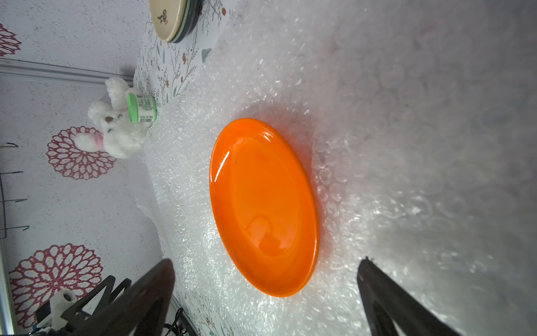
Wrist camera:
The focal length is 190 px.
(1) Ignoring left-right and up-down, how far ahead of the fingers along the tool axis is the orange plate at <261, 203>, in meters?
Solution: Roughly 0.088 m ahead of the tips.
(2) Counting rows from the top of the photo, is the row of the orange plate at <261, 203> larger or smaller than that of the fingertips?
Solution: The row number is smaller for the orange plate at <261, 203>.
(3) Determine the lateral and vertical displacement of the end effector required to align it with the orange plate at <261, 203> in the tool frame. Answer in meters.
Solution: Move 0.005 m left and 0.027 m down.
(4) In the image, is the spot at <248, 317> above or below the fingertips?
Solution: In the image, the spot at <248, 317> is below the fingertips.
